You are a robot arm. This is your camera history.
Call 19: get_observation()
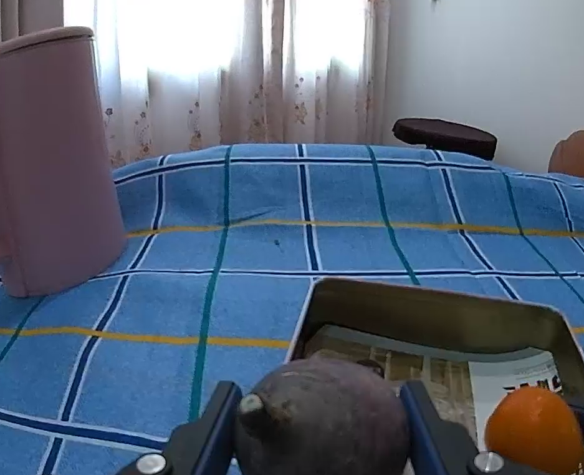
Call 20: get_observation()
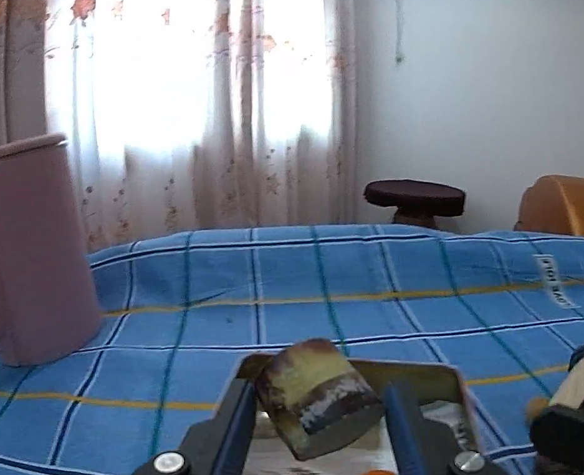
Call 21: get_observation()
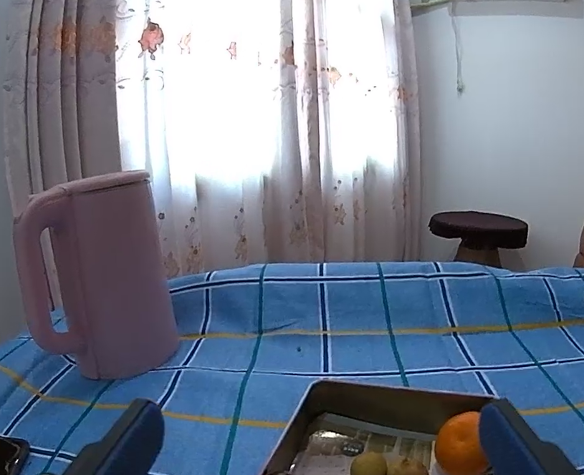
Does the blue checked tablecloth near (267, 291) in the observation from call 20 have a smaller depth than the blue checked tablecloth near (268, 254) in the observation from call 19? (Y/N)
N
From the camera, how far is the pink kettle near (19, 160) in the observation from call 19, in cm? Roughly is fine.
~23 cm
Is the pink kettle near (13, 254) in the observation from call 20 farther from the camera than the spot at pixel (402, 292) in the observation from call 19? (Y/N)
Y
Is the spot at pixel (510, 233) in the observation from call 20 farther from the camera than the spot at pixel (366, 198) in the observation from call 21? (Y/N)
N
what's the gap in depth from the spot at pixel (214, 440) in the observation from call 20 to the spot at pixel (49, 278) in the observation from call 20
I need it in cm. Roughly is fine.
~23 cm
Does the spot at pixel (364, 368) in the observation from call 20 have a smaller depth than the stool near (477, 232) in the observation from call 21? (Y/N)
Y
